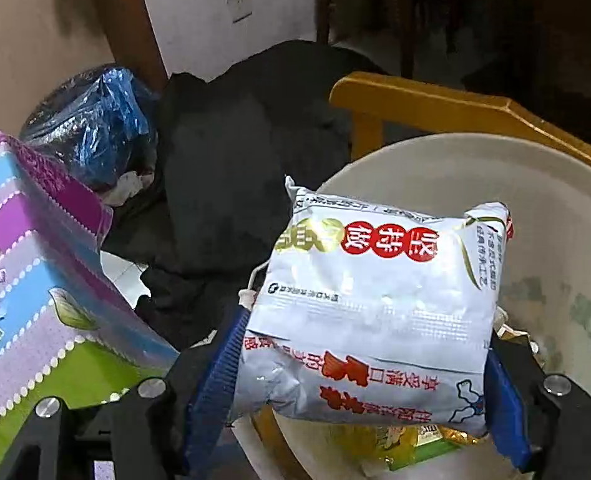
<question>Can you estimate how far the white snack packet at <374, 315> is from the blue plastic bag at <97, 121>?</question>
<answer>~0.942 m</answer>
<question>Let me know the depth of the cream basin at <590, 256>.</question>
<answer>~0.220 m</answer>
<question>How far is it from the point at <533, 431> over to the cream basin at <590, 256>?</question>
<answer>~0.236 m</answer>
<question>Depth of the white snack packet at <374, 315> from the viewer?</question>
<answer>~0.086 m</answer>
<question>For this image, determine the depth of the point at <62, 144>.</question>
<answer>~0.802 m</answer>
